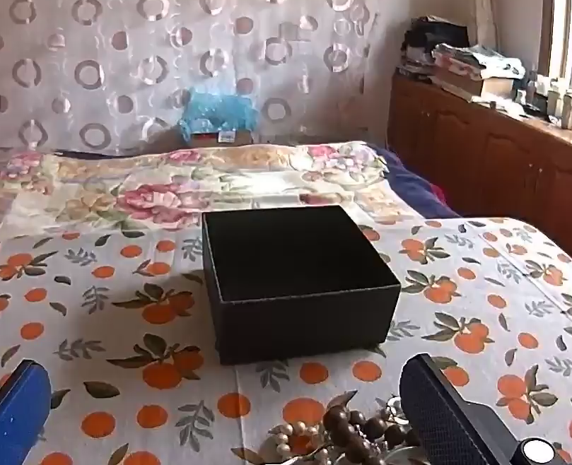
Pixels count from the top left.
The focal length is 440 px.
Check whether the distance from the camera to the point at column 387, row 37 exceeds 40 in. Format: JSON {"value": true}
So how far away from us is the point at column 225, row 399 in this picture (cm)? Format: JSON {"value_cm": 26.3}
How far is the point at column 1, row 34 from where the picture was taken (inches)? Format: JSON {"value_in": 62.7}
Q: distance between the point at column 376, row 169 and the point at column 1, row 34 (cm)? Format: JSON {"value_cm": 180.4}
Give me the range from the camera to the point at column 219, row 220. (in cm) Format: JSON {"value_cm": 36.7}
